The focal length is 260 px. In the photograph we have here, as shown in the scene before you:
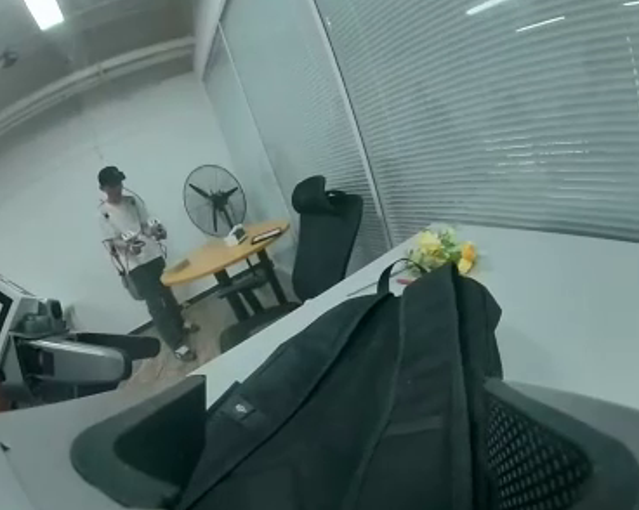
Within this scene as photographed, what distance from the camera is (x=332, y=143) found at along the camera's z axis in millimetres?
1221

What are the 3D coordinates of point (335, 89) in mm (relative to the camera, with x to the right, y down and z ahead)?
(65, -709, 1013)

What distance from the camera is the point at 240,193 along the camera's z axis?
2.772 meters

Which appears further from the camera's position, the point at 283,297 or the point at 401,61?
the point at 283,297

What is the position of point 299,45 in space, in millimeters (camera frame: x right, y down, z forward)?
(-104, -989, 1052)

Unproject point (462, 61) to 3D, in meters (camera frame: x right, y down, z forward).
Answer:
(0.385, -0.531, 0.563)

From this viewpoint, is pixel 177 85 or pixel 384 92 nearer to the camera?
pixel 384 92

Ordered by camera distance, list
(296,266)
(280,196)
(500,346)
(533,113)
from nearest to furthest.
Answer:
(500,346), (533,113), (296,266), (280,196)

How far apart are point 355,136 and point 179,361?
2227mm

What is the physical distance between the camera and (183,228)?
281.1 centimetres

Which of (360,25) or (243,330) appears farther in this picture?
(243,330)

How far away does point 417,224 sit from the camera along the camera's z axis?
3.373ft

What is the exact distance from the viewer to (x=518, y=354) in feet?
1.048

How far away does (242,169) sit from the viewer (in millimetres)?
2651

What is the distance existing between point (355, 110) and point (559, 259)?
2.986 feet

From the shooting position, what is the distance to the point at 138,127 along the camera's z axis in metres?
2.492

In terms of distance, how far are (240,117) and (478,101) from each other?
2001 millimetres

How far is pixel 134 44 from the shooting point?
6.895ft

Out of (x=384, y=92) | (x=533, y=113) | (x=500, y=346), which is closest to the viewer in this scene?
(x=500, y=346)

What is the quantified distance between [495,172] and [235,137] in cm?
239.7

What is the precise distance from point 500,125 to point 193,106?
10.363 feet

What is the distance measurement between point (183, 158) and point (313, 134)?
2.095 meters

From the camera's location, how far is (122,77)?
2313 mm
